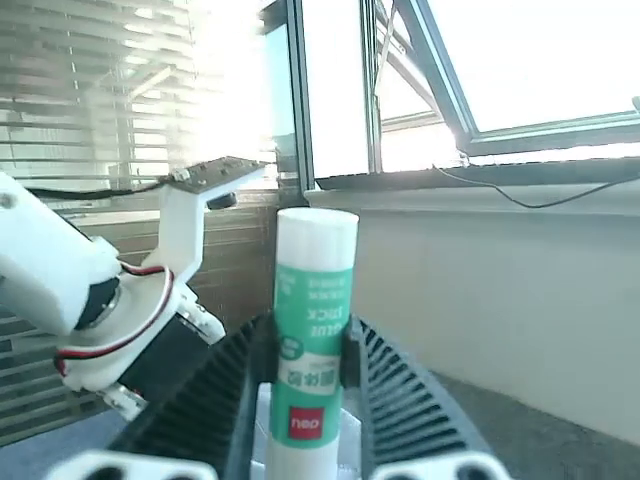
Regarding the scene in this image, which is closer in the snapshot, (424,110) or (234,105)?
(234,105)

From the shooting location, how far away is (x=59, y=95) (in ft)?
1.98

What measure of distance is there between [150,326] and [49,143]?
554 mm

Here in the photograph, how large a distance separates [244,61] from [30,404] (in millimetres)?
601

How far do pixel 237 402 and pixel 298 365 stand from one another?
1.07 inches

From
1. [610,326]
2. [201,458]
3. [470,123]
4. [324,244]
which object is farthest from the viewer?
[470,123]

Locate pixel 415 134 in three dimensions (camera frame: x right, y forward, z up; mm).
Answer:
(229, 1232, 289)

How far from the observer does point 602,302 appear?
45.6 cm

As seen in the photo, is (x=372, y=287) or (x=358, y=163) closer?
(x=372, y=287)

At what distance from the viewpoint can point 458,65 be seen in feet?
3.15

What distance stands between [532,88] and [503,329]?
21.26 inches

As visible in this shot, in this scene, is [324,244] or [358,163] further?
[358,163]

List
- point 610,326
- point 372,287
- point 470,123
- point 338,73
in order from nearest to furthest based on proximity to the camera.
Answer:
point 610,326 → point 372,287 → point 338,73 → point 470,123

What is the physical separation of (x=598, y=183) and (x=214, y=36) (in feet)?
1.99

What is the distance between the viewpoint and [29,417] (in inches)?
23.08

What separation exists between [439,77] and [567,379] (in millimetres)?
689

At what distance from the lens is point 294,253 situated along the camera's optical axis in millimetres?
113

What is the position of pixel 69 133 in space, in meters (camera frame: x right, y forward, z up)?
(-0.354, 0.612, 0.144)

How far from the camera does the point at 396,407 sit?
0.09m

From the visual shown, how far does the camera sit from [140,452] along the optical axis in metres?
0.08

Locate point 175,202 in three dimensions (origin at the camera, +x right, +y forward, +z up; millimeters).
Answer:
(-67, 193, 16)

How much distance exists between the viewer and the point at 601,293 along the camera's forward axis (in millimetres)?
455

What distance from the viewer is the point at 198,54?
717mm
